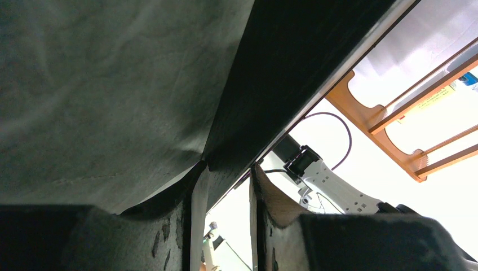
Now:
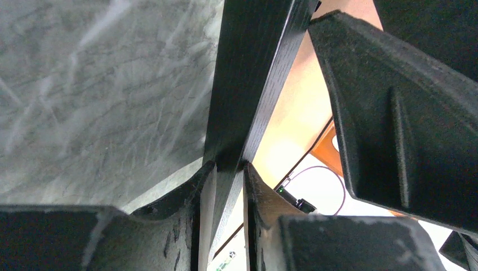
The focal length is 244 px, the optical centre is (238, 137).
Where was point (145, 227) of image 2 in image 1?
on the gripper
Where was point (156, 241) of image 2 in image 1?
on the gripper
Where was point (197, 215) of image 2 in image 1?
on the gripper
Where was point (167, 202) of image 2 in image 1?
on the gripper
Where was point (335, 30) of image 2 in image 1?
moved
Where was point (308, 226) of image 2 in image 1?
on the gripper
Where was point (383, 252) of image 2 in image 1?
on the gripper
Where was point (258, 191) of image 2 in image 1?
on the gripper
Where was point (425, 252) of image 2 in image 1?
on the gripper
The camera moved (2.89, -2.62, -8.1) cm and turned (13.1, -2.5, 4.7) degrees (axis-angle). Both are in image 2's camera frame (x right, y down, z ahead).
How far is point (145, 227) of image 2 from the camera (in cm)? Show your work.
Match in image 1: it moves with the camera, so can't triangulate
Estimated depth ≈ 4.2 cm
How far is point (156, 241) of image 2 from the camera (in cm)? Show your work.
Match in image 1: it moves with the camera, so can't triangulate
Estimated depth ≈ 4.8 cm
